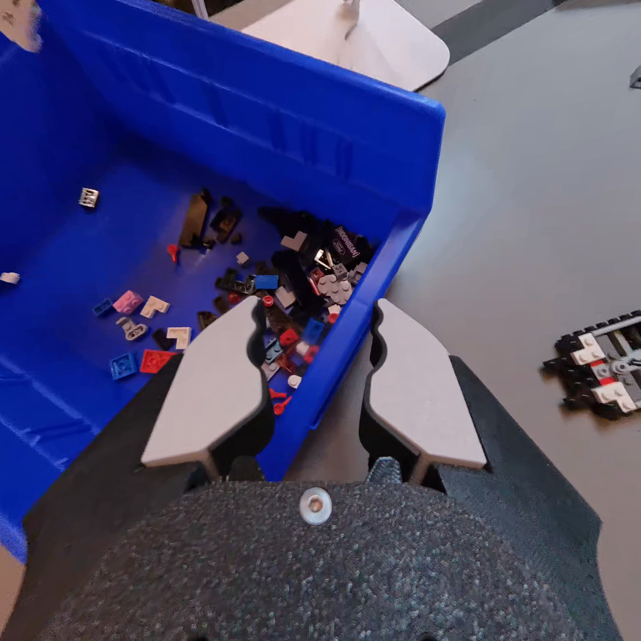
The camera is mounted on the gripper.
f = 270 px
[request] Find the distance between the spot at (337, 81) and the camera. Report lengths in cm. Return JSON.
[reply] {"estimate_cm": 12.1}
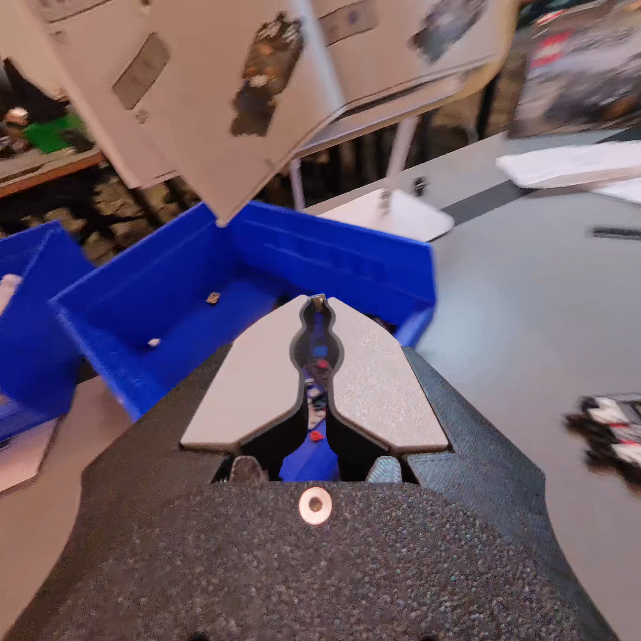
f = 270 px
[request] Find the distance between the blue bin @ (156, 294) and the camera. Report lengths in cm. Return JSON.
[reply] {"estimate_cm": 32.4}
